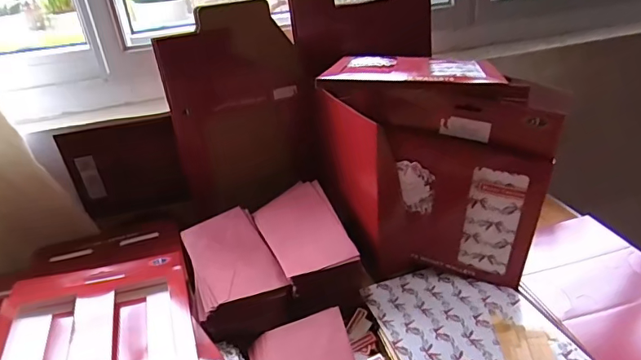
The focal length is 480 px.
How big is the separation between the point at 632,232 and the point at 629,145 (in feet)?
1.18

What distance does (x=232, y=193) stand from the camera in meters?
0.74

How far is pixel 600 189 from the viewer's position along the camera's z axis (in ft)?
5.49

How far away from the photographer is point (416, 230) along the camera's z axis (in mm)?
612

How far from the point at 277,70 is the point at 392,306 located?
38.4 centimetres

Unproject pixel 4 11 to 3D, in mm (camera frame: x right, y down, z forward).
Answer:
(-722, -385, 1117)

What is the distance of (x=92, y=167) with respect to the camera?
2.473 feet

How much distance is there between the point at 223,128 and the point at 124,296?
277 mm

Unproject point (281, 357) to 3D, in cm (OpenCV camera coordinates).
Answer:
(-4.2, 19.1, 51.5)

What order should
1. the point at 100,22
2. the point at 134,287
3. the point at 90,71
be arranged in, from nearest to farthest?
1. the point at 134,287
2. the point at 100,22
3. the point at 90,71

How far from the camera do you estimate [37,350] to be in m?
0.50

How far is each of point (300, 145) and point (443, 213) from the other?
284mm

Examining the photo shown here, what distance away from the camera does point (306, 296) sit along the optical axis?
580 millimetres

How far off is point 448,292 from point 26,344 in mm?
477

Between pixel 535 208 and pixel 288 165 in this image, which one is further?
pixel 288 165

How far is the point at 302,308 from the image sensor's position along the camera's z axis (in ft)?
1.91

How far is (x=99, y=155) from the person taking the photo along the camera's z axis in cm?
75.4

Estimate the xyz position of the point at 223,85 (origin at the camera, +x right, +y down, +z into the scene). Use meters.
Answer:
(-0.141, -0.137, 0.703)

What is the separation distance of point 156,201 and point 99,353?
1.198 feet

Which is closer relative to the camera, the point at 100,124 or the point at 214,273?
the point at 214,273

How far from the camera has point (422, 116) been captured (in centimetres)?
54.6

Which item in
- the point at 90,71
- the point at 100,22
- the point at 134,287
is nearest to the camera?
the point at 134,287

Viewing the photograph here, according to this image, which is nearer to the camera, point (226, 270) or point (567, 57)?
point (226, 270)
